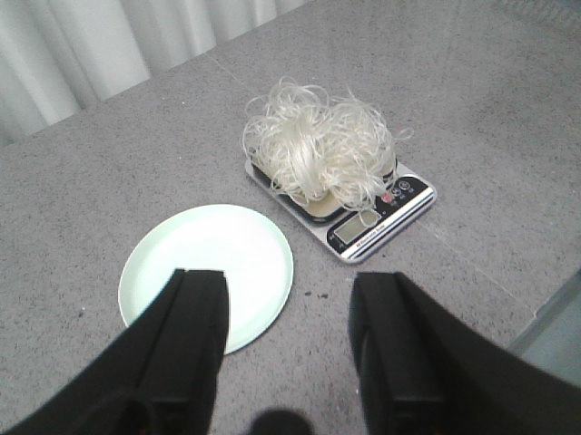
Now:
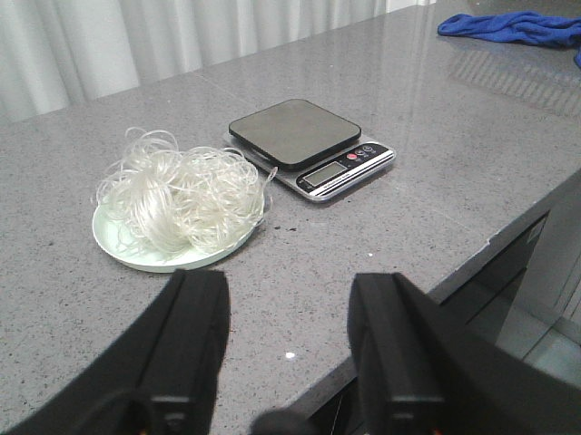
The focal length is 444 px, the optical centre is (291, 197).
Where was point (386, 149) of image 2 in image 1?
[425, 185]
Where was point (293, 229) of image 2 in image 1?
[325, 296]
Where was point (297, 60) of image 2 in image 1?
[322, 30]
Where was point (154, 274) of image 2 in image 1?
hidden
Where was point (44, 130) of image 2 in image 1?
[57, 148]
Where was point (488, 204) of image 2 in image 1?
[538, 260]
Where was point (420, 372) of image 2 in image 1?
on the gripper
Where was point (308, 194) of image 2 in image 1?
[339, 255]
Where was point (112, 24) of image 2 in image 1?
[112, 18]
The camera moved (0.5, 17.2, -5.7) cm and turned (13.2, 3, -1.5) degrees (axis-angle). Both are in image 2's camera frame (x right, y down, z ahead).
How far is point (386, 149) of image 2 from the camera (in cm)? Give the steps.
Same point in image 1: (425, 185)
Lens distortion: small
Corrected for the turn = (425, 185) rotated by (-13.2, -3, 1.5) degrees = (401, 291)
Shift in y = 291 - 149 = 142 px
Pixels from centre = 291 - 197 = 94 px
Depth = (focal length · move down - pixels from centre · move ahead) / shift = (444 · 17.2 - 94 · (-5.7)) / 142 = (7636.8 - (-535.8)) / 142 = 8172.6 / 142 = 57.6 cm
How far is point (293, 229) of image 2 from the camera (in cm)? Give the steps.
Same point in image 1: (325, 296)
Lens distortion: small
Corrected for the turn = (325, 296) rotated by (-13.2, -3, 1.5) degrees = (299, 412)
Shift in y = 412 - 229 = 183 px
Pixels from centre = 412 - 197 = 215 px
Depth = (focal length · move down - pixels from centre · move ahead) / shift = (444 · 17.2 - 215 · (-5.7)) / 183 = (7636.8 - (-1225.5)) / 183 = 8862.3 / 183 = 48.4 cm
